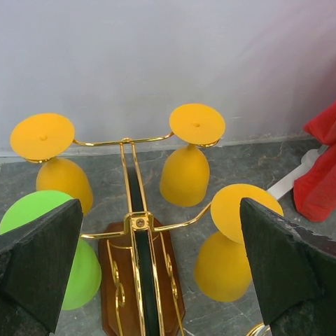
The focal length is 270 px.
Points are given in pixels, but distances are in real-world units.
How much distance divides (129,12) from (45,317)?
41.6 cm

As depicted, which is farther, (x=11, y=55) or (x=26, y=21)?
(x=11, y=55)

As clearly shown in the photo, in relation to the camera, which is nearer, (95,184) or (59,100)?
(59,100)

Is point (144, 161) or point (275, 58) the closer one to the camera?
point (275, 58)

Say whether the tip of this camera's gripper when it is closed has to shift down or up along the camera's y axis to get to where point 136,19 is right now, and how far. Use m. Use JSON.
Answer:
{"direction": "up", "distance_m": 0.244}

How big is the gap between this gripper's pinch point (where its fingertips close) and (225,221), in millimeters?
148

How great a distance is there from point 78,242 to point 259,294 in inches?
9.92

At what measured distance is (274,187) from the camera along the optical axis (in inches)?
23.34

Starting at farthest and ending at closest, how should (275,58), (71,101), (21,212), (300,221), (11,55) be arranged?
(300,221)
(71,101)
(275,58)
(11,55)
(21,212)

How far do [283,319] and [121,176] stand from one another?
1.765 ft

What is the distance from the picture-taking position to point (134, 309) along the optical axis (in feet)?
1.48

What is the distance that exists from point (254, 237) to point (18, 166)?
62.2 cm

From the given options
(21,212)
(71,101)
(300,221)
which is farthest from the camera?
(300,221)

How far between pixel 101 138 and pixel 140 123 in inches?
3.91

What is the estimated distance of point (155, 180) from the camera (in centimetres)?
61.1

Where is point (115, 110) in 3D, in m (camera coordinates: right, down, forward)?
(-0.108, -0.117, 0.558)

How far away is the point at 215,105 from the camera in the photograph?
575 mm

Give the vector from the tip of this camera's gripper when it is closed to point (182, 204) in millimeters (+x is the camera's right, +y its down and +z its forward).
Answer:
(30, 46, 337)

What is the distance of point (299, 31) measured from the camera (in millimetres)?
459

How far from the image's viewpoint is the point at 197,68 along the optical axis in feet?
1.62

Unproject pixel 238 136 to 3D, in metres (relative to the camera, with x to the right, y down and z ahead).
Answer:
(0.171, -0.076, 0.668)

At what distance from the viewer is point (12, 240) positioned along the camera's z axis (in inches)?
3.44

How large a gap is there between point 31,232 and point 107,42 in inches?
16.27

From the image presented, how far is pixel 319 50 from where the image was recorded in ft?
1.62

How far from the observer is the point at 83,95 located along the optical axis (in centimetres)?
51.9

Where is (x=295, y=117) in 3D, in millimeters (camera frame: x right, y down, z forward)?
(299, -117, 640)

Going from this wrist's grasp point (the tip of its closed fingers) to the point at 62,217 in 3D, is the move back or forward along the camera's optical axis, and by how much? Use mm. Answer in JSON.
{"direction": "back", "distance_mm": 32}
